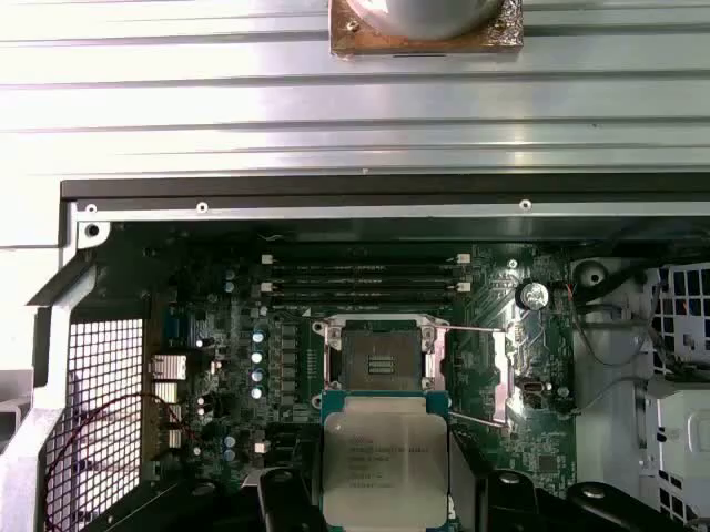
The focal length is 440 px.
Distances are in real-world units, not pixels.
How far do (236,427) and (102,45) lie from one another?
342 mm

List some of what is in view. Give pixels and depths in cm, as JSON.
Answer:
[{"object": "cpu", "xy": [383, 467], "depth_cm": 14.9}]

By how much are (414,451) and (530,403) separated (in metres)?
0.207

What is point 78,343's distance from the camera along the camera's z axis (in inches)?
9.14

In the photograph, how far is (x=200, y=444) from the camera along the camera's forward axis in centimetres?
32.5

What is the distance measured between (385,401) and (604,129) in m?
0.316

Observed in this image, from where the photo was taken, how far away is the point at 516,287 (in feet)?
1.079

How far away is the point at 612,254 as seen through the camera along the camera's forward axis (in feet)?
1.131

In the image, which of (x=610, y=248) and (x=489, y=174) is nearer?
(x=489, y=174)

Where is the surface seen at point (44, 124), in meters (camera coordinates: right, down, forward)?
(-0.267, -0.128, 0.375)

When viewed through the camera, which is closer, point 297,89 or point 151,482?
point 151,482

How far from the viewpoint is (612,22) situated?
0.356 m

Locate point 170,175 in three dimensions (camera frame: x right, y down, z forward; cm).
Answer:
(-15.3, -8.1, 36.6)

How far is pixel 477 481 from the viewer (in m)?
0.115

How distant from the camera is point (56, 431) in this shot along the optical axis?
0.215m

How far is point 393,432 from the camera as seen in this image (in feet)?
0.497

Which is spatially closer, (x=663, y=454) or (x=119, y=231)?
(x=119, y=231)

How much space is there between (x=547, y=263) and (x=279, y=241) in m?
0.203
